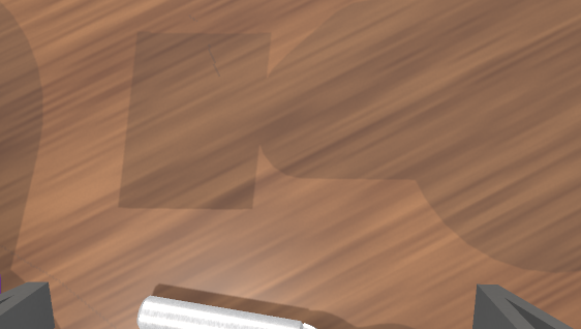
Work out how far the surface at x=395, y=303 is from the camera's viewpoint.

around 14.3 cm

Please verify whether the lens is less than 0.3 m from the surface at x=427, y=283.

yes

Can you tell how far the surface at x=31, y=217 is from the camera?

around 15.1 cm

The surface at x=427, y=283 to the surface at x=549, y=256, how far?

around 4.1 cm

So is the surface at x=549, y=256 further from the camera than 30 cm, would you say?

no

